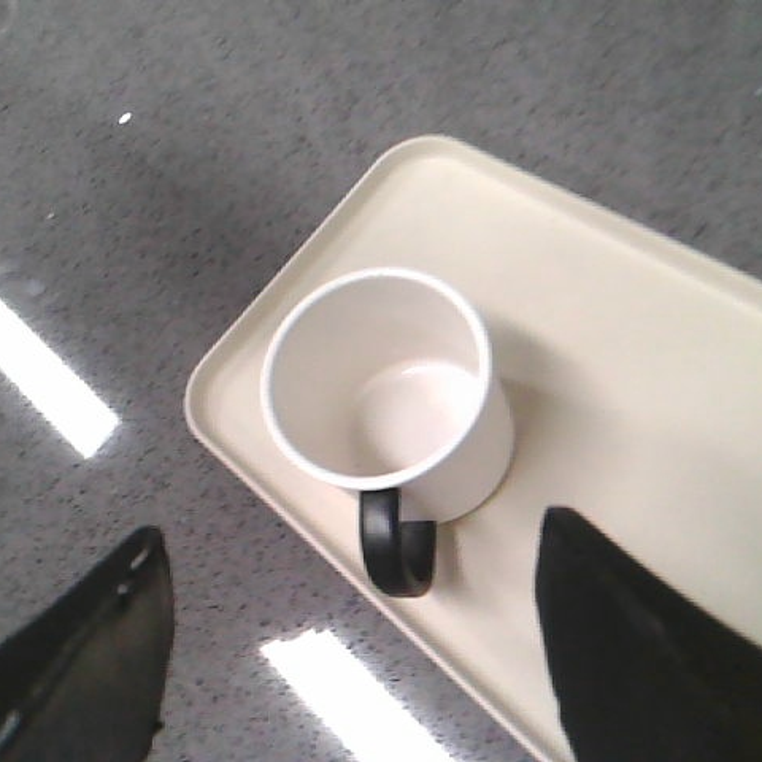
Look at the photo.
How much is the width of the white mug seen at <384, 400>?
7.9 centimetres
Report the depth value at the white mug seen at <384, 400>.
39.4 centimetres
